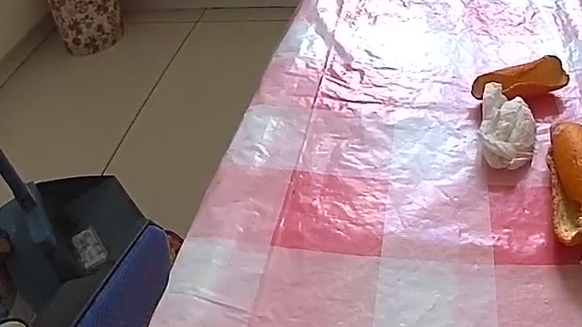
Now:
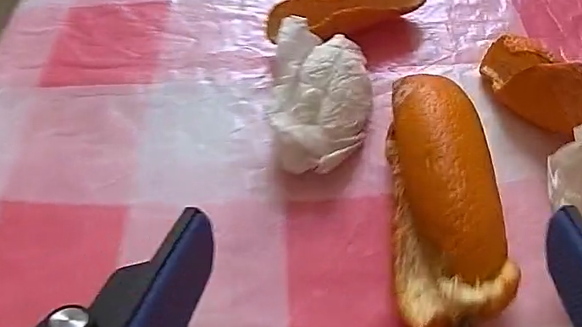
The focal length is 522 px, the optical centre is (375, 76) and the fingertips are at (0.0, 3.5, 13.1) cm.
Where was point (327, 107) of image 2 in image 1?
[515, 133]
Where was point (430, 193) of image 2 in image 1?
[574, 177]
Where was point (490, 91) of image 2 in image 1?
out of view
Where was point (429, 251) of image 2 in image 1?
[573, 207]
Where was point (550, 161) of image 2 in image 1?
out of view
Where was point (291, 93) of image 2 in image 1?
[493, 125]
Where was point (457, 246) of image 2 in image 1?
out of view
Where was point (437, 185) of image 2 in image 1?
[578, 172]
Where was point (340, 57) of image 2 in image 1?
[521, 108]
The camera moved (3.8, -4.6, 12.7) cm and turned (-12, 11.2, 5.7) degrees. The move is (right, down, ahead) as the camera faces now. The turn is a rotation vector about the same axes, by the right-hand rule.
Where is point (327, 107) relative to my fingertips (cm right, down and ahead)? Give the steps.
In image 1: (515, 133)
Lens distortion: small
Without the rotation = (515, 133) rotated by (12, -11.2, -5.7) degrees = (409, 14)
Disparity in y = 14 − 107 = -93 px
Pixels from centre = 14 − 76 = -62 px
Depth = (focal length × move down − pixels from centre × move ahead) ÷ disparity = (522 × (-4.6) − (-62) × 12.7) ÷ (-93) = (-2401.2 − (-787.4)) ÷ (-93) = -1613.8 ÷ (-93) = 17.4 cm
Right of the camera = (x − centre x) × depth ÷ focal length = (327 − 375) × 17.4 ÷ 522 = -1.6 cm
Down from the camera = (y − centre y) × depth ÷ focal length = (107 − 76) × 17.4 ÷ 522 = 1.0 cm
Offset = (right, down, depth) − fingertips = (-1.6, 1.0, 17.4) − (0.0, 3.5, 13.1) = (-1.6, -2.5, 4.3) cm
Would closing now pinch that exact spot? no
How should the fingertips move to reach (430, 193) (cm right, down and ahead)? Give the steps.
In image 1: (574, 177)
Lens distortion: large, but it mostly cancels out here
Without the rotation = (574, 177) rotated by (12, -11.2, -5.7) degrees = (465, 50)
Disparity in y = 50 − 193 = -143 px
Pixels from centre = 50 − 76 = -26 px
Depth = (focal length × move down − pixels from centre × move ahead) ÷ disparity = (522 × (-4.6) − (-26) × 12.7) ÷ (-143) = (-2401.2 − (-330.2)) ÷ (-143) = -2071 ÷ (-143) = 14.5 cm
Right of the camera = (x − centre x) × depth ÷ focal length = (430 − 375) × 14.5 ÷ 522 = 1.5 cm
Down from the camera = (y − centre y) × depth ÷ focal length = (193 − 76) × 14.5 ÷ 522 = 3.2 cm
Offset = (right, down, depth) − fingertips = (1.5, 3.2, 14.5) − (0.0, 3.5, 13.1) = (1.5, -0.3, 1.4) cm
Would closing now pinch that exact spot? maybe
